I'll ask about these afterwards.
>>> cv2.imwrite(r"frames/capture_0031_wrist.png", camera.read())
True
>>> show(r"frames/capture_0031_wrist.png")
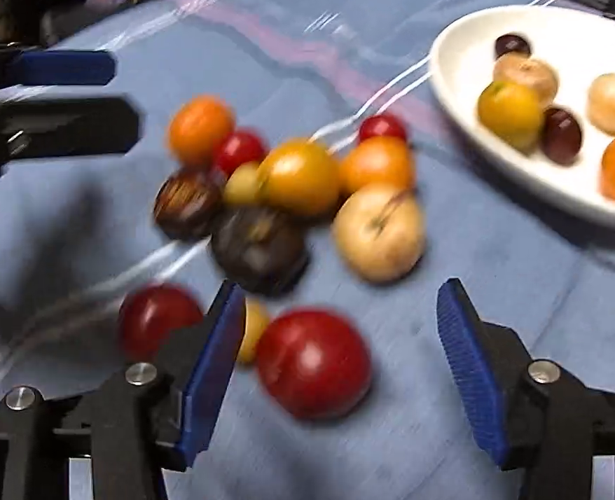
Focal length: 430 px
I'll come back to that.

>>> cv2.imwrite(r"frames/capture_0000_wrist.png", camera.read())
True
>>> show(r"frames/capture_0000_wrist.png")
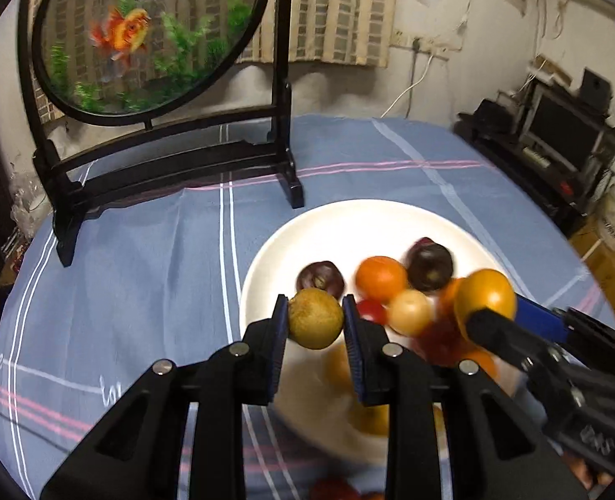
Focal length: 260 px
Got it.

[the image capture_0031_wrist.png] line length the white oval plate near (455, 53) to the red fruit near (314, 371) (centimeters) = 24.3
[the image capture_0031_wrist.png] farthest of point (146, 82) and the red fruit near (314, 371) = point (146, 82)
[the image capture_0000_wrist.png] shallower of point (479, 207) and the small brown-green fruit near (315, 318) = small brown-green fruit near (315, 318)
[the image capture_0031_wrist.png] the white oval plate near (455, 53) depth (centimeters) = 26.8
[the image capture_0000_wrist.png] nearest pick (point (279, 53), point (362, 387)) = point (362, 387)
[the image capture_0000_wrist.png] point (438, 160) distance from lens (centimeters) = 39.1
